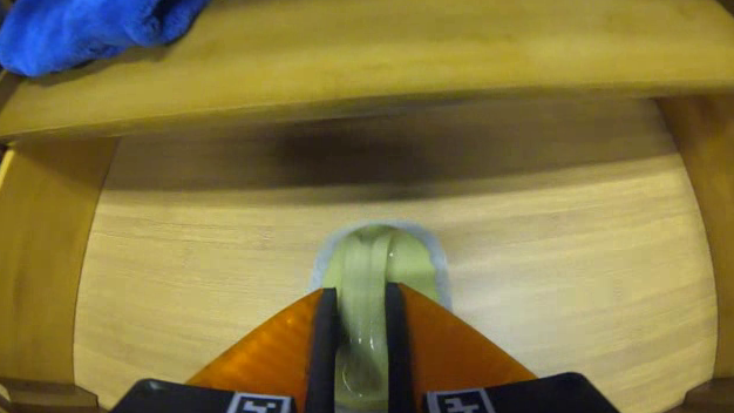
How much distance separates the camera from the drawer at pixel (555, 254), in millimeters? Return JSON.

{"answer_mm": 241}

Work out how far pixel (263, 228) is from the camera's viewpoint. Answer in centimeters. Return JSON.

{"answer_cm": 27.2}

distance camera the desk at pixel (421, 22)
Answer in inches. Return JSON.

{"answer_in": 6.8}

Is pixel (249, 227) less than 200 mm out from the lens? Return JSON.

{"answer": false}

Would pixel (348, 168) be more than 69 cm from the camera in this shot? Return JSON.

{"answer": false}

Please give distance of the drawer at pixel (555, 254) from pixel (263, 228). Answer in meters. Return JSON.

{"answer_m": 0.206}

